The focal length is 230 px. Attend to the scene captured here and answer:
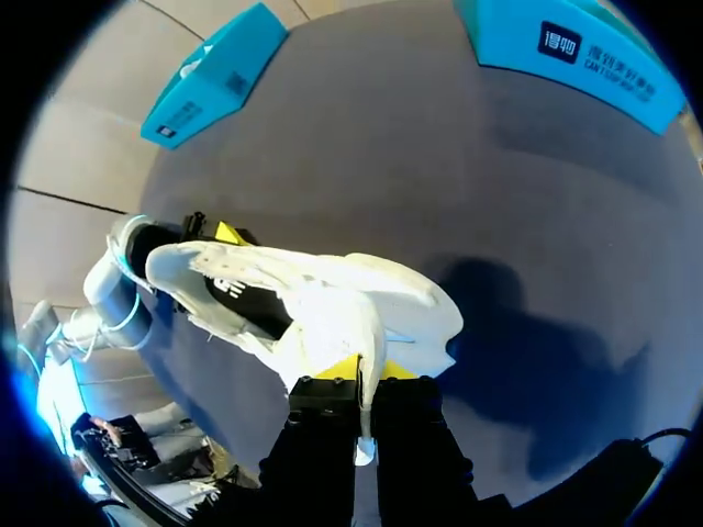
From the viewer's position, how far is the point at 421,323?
130 millimetres

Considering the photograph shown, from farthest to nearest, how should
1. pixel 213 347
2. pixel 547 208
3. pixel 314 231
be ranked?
pixel 213 347 > pixel 314 231 > pixel 547 208

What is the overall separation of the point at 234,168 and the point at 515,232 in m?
0.374

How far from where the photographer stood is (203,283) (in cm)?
22.2

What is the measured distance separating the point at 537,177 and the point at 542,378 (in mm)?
185

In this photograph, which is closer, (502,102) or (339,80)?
(502,102)

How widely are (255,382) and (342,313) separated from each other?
0.682ft

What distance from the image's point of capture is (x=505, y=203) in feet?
0.563

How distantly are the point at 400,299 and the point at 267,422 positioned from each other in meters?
0.257

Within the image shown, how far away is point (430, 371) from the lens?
128 millimetres

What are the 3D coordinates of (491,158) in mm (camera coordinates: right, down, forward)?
(117, -105, 177)

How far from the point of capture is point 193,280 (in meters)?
0.208

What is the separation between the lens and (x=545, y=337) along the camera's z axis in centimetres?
15.0

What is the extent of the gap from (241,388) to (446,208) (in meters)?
0.329

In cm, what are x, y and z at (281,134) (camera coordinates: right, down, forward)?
(-11.7, -18.6, 26.2)

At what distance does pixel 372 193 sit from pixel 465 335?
0.501 feet

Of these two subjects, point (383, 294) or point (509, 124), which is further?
point (509, 124)

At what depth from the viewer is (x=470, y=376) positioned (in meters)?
0.169

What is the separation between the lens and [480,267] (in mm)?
176

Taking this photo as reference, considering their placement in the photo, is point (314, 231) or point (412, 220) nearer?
point (412, 220)

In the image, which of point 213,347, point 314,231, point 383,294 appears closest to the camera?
point 383,294

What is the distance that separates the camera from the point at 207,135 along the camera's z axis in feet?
1.137

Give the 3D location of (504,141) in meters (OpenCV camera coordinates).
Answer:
(0.136, -0.128, 0.173)
